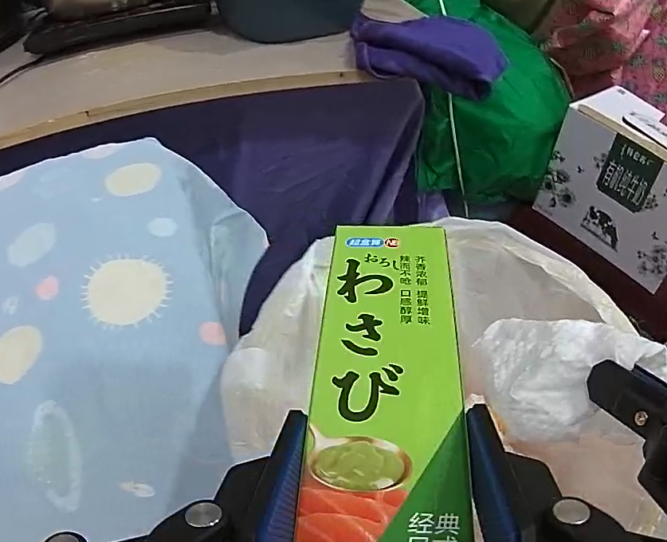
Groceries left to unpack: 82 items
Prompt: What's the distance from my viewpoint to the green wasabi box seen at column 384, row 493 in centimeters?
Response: Maybe 10 cm.

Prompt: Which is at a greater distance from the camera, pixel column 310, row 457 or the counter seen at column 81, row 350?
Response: Looks like the counter seen at column 81, row 350.

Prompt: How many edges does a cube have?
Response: A cube has 12 edges.

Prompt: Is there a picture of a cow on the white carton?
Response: Yes, the white carton has a picture of a cow on it.

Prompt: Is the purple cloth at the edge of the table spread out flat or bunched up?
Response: The purple cloth is bunched up.

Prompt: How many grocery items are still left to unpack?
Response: There are 82 items left to unpack.

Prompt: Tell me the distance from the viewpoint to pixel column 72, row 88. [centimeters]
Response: I'd estimate 50 cm.

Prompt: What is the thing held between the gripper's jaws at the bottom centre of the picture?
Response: A green wasabi box

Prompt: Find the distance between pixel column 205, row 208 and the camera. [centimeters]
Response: It's 49 cm away.

